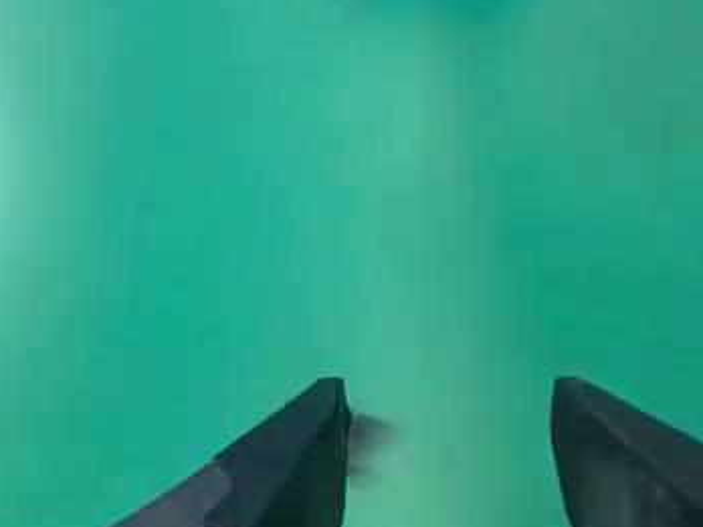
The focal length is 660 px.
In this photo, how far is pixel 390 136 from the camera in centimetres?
28.7

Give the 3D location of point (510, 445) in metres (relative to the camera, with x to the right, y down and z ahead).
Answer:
(0.049, 0.056, 0.195)

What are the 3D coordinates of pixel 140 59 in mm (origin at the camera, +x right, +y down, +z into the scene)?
(-114, -111, 369)

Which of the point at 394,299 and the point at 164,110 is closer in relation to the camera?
the point at 394,299

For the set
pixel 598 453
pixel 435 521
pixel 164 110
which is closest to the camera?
pixel 598 453

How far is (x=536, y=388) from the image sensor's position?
20.4 centimetres

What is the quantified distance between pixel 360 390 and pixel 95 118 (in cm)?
22.1

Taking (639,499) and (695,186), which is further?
(695,186)

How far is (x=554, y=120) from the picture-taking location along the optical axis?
267 millimetres

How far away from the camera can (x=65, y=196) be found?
32.1 cm

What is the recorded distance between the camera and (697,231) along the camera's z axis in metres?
0.22

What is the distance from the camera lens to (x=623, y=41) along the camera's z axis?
281 millimetres

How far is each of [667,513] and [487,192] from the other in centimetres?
19.8

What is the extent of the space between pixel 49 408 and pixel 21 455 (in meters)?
0.02

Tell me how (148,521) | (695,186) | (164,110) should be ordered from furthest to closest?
(164,110) → (695,186) → (148,521)

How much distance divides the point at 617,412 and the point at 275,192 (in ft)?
0.71

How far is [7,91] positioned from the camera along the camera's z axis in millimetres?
387

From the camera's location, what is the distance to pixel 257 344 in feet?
0.80

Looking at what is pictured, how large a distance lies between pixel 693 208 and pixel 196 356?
0.618 ft

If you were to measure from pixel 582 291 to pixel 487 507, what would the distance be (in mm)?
81

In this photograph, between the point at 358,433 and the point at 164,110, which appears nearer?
the point at 358,433

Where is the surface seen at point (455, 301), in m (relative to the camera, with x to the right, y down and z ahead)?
(0.037, 0.014, 0.231)

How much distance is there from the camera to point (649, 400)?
0.19 m
